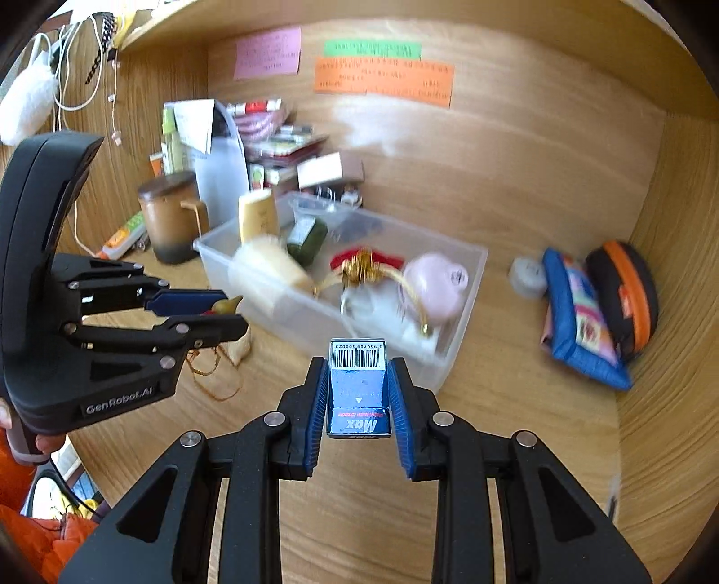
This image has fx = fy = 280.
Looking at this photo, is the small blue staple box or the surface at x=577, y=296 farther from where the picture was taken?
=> The surface at x=577, y=296.
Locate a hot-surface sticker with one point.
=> No hot-surface sticker visible.
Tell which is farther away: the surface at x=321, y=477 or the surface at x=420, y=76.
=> The surface at x=420, y=76.
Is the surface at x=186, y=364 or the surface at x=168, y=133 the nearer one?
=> The surface at x=186, y=364.
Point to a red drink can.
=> Not in view.
